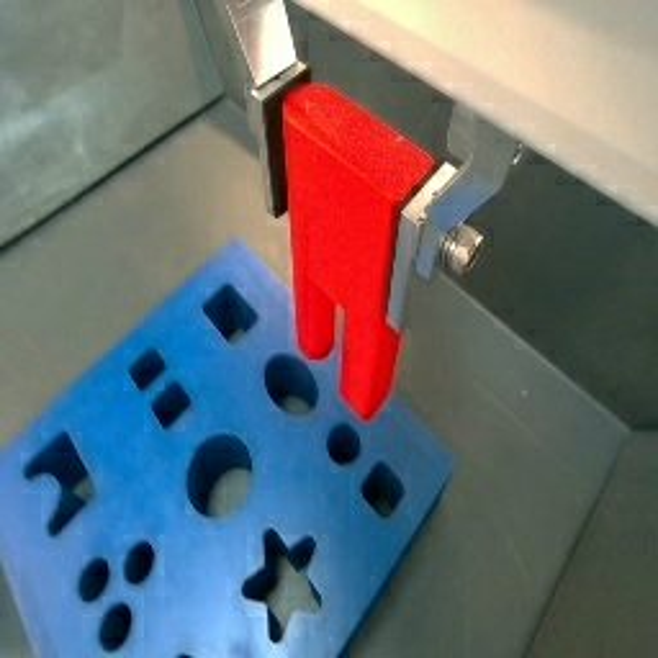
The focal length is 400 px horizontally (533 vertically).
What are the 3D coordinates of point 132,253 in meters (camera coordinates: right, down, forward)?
(-0.201, -0.060, 0.423)

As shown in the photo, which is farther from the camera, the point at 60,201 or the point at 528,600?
the point at 60,201

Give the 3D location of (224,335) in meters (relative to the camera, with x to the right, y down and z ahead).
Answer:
(-0.086, 0.004, 0.358)

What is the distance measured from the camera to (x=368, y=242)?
119mm

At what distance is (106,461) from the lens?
0.871 ft

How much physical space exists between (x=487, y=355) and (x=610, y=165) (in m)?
0.30

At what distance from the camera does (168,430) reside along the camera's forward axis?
0.899 feet

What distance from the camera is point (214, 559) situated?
23.6 cm

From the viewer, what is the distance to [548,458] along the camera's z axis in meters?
0.30

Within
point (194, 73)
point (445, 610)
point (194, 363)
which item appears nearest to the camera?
point (445, 610)

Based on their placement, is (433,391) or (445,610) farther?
(433,391)

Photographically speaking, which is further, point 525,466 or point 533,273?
point 533,273

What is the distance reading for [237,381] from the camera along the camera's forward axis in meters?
0.29

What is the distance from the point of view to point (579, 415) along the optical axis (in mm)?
317

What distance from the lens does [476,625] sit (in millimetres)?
257

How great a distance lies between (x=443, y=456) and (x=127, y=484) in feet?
0.67

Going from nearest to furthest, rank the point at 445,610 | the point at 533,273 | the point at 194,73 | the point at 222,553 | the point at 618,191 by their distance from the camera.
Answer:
the point at 618,191, the point at 222,553, the point at 445,610, the point at 533,273, the point at 194,73

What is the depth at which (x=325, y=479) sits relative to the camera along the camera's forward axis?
0.833ft

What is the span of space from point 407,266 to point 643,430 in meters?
0.30

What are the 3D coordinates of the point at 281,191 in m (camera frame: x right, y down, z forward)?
(-0.014, -0.037, 0.145)

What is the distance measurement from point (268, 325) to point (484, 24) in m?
0.25

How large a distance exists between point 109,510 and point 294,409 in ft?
0.46
